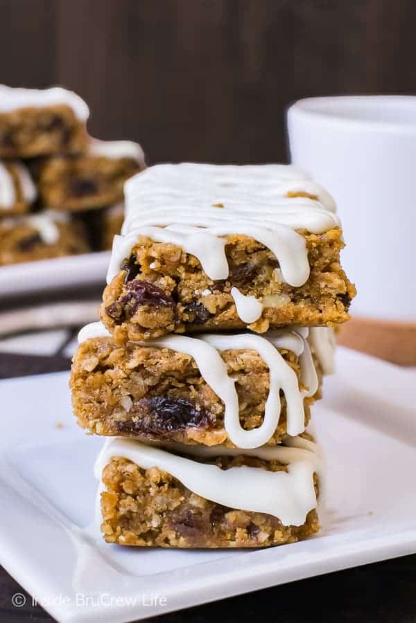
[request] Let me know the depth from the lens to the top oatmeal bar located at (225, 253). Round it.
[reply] approx. 33 cm
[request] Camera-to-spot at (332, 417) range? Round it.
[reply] approx. 43 cm
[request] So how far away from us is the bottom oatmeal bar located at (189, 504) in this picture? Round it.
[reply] approx. 34 cm
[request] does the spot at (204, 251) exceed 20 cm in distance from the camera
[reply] yes
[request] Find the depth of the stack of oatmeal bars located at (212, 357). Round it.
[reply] approx. 33 cm
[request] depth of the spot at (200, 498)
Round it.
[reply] approx. 34 cm
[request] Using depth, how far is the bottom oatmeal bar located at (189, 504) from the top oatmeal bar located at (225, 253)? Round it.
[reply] approx. 6 cm
